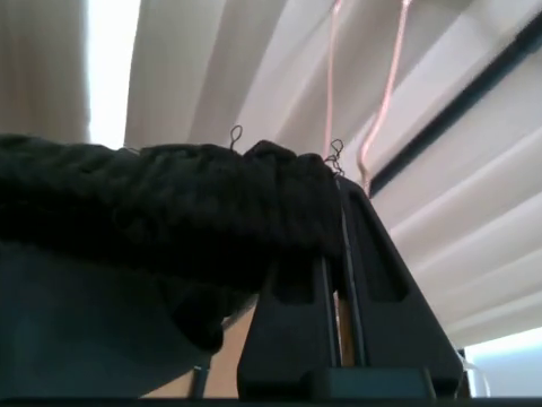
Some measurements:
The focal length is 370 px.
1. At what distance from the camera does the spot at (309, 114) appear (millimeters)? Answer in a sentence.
I'd say 676 millimetres.
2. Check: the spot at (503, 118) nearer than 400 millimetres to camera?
nope
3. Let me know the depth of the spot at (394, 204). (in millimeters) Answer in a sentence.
It's about 806 millimetres away.
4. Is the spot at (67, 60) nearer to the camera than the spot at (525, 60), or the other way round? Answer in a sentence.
The spot at (525, 60) is nearer.
